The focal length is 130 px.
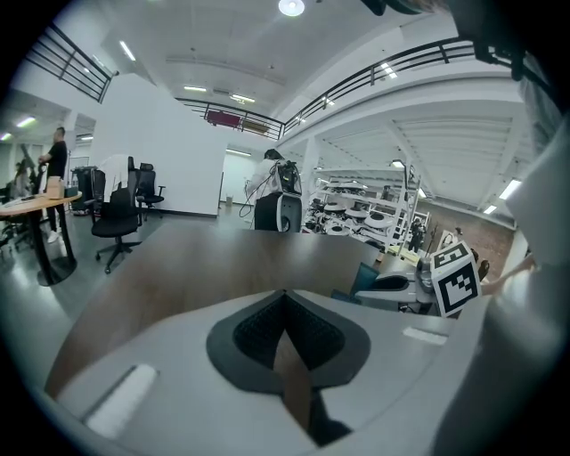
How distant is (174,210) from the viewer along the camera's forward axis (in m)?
2.695

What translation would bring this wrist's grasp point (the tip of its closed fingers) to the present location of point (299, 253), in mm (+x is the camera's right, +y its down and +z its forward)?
(51, 49, 388)

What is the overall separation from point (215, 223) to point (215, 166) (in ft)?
4.562

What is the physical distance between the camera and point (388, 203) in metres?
1.320

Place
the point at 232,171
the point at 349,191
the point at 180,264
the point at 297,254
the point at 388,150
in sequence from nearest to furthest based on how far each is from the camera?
the point at 180,264
the point at 297,254
the point at 349,191
the point at 388,150
the point at 232,171

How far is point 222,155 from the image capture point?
2896 millimetres

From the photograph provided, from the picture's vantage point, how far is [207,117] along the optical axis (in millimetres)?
3488

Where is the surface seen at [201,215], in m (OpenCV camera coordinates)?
(-2.051, -0.281, 3.062)

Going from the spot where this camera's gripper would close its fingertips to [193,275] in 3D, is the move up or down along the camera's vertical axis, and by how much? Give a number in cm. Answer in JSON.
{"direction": "down", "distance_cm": 5.4}

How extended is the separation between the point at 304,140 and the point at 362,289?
3626 mm

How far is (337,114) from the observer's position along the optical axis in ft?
6.255

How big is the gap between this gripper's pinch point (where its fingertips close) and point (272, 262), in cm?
29.3

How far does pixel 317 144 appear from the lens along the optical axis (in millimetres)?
2722

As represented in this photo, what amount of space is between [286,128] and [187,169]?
3947 mm

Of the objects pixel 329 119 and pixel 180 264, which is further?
pixel 329 119

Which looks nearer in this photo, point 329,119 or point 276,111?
point 329,119

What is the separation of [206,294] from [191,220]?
3080 mm

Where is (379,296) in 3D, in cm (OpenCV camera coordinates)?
(14.6, 10.6, 16.6)

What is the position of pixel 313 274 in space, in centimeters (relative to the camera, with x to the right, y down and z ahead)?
(8.4, 14.0, 37.1)

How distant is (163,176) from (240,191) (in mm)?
3288

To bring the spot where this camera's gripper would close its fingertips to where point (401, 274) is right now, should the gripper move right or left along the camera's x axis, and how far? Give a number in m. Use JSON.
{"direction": "right", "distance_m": 0.204}

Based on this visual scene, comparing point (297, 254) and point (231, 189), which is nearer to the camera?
point (297, 254)

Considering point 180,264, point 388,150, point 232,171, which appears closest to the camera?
point 180,264

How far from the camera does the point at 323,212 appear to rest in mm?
2370

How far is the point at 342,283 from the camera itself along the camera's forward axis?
347 millimetres

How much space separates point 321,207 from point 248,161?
4245 mm

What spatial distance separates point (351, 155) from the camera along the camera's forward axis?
369.7 cm
